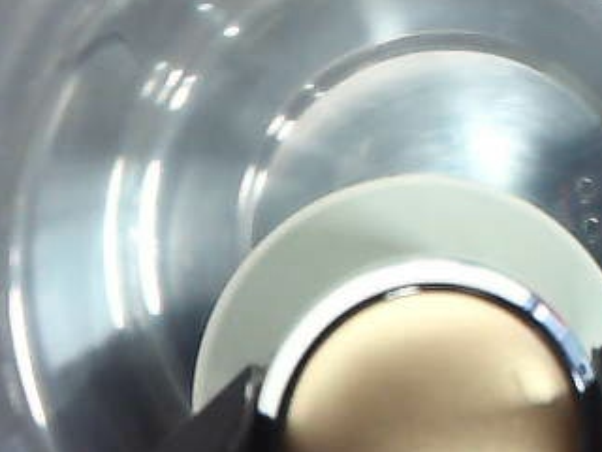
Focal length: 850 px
**Question:** How much distance separates the camera from pixel (221, 336)?
**Answer:** Pixel (221, 336) sits about 137 mm away.

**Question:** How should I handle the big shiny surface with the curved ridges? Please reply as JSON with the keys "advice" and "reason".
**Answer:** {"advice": "Move it gently and avoid scraping it with hard tools", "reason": "Its smooth, shiny finish could get scratched"}

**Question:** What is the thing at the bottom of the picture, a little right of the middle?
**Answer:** It's a round tan piece with a shiny silver rim, which looks like a lid knob.

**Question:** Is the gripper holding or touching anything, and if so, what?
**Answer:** Seemingly the round, silver-rimmed tan piece

